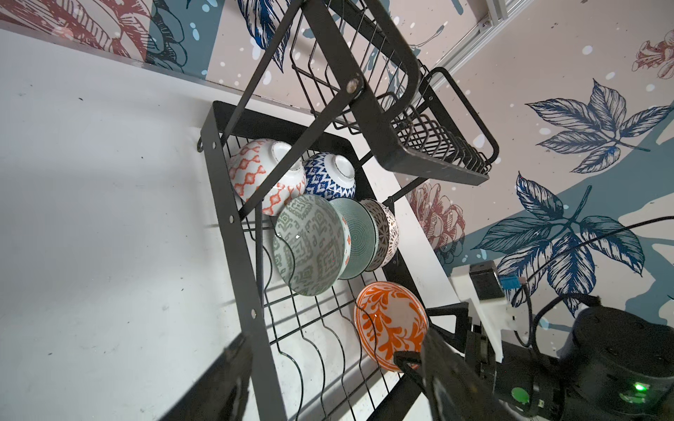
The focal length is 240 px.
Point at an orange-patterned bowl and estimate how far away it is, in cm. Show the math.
Position in the image: (389, 313)
Opposite edges: (363, 347), (415, 297)
Size in the image = √((415 − 363)² + (347 − 297)²) = 72 px
True size ≈ 10.5 cm
Distance = focal length × true size ÷ size in the image = 240 × 10.5 ÷ 72 = 35.0 cm
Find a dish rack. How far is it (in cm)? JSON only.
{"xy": [333, 385], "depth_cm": 30.6}
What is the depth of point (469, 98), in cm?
66.2
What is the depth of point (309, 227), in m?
0.319
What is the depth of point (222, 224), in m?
0.287
